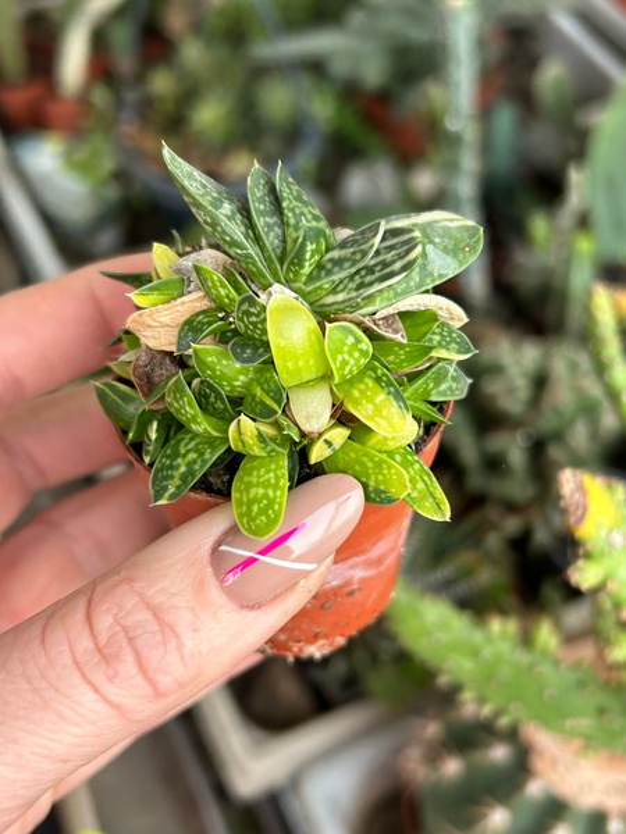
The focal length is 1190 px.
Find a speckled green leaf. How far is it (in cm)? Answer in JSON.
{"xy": [220, 216], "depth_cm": 19.1}
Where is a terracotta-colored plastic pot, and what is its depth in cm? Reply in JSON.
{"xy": [345, 574], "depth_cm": 22.0}
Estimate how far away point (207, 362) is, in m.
0.190
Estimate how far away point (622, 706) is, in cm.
27.8
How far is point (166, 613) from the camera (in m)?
0.196
